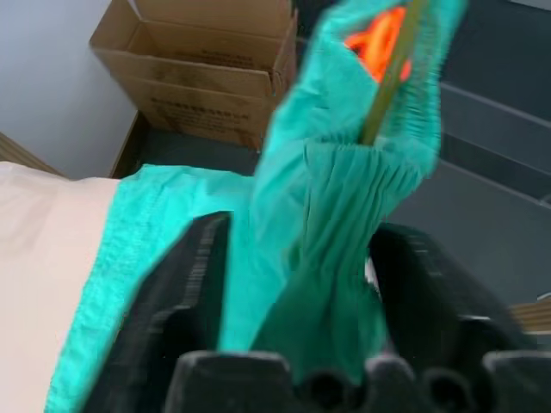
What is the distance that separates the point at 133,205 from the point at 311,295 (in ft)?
0.93

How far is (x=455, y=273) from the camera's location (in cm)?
6.8

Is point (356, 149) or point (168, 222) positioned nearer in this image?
point (356, 149)

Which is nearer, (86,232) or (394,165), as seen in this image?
(394,165)

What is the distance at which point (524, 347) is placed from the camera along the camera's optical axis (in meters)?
0.06

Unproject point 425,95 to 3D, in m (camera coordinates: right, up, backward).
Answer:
(0.043, 0.030, -0.095)

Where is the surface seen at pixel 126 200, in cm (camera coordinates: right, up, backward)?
(-14.2, 0.3, -33.1)

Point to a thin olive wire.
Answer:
[392, 77]

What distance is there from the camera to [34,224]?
321 mm

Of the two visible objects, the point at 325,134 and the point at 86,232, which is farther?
the point at 86,232

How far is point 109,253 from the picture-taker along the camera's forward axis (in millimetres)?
300

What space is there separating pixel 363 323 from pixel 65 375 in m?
0.27

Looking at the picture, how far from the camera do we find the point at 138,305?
0.06 metres

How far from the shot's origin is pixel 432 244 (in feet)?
0.26

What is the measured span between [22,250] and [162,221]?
5.17 inches

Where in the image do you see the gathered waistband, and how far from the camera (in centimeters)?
(327, 259), 8.2 centimeters

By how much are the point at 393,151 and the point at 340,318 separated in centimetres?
4.3

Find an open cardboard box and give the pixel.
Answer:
(207, 60)

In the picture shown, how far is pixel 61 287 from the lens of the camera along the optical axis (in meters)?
0.29

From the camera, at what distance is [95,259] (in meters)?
0.30

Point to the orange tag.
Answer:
(374, 39)
